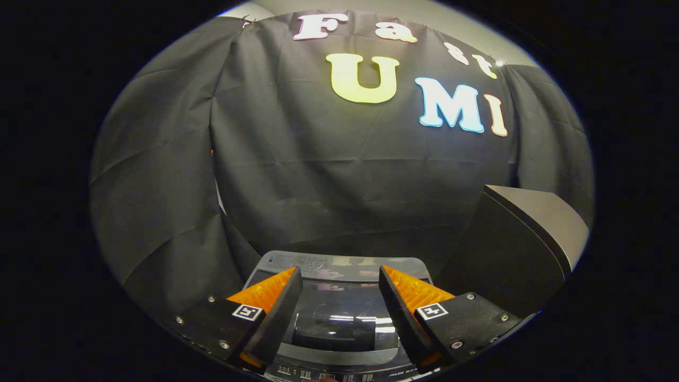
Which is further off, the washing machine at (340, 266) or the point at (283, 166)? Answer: The point at (283, 166).
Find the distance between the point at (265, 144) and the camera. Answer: ~56.9 cm.
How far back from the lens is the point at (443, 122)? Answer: ~61.9 cm.
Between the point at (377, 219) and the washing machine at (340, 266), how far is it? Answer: ~47.1 cm.
